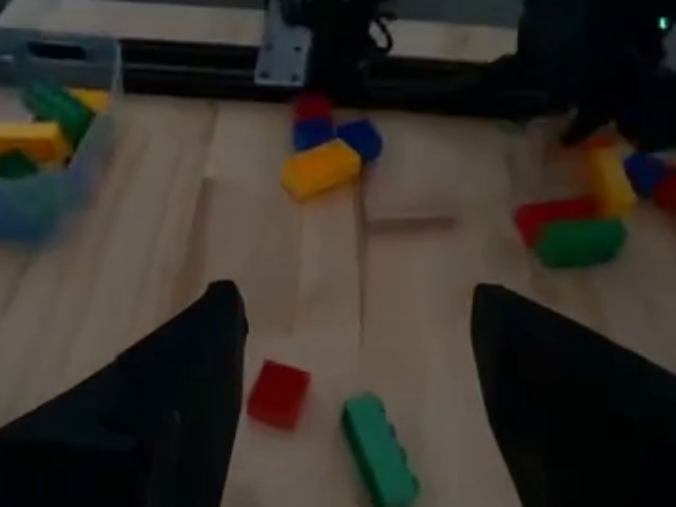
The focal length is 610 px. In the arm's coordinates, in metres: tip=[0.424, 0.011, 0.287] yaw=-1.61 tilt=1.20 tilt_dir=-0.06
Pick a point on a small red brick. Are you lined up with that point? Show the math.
Small red brick: at (279, 391)
Spot straight below the gripper: below the picture
Error right in the picture ≈ -0.020 m
Error up in the picture ≈ 0.141 m
Picture right, in the arm's axes = (cos(yaw), sin(yaw)) = (cos(-1.61), sin(-1.61)) = (-0.039, -0.999)
Picture up, in the arm's axes = (-sin(yaw), cos(yaw)) = (0.999, -0.039)
Move = error right * picture right + error up * picture up = -0.020 * (-0.039, -0.999) + 0.141 * (0.999, -0.039) = (0.142, 0.014) m
Target = tip + move = (0.424, 0.011) + (0.142, 0.014) = (0.566, 0.025) m
Length of the move = sqrt(0.142^2 + 0.014^2) = 0.143 m
Lined up (within 0.02 m)? 0.143 >= 0.02, so no
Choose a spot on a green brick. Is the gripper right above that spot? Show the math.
Green brick: at (392, 485)
Spot straight below the gripper: below the picture
Error right in the picture ≈ 0.045 m
Error up in the picture ≈ 0.082 m
Picture right, in the arm's axes = (cos(yaw), sin(yaw)) = (cos(-1.61), sin(-1.61)) = (-0.039, -0.999)
Picture up, in the arm's axes = (-sin(yaw), cos(yaw)) = (0.999, -0.039)
Move = error right * picture right + error up * picture up = 0.045 * (-0.039, -0.999) + 0.082 * (0.999, -0.039) = (0.080, -0.048) m
Target = tip + move = (0.424, 0.011) + (0.080, -0.048) = (0.504, -0.037) m
Length of the move = sqrt(0.080^2 + (-0.048)^2) = 0.093 m
Lined up (within 0.02 m)? 0.093 >= 0.02, so no
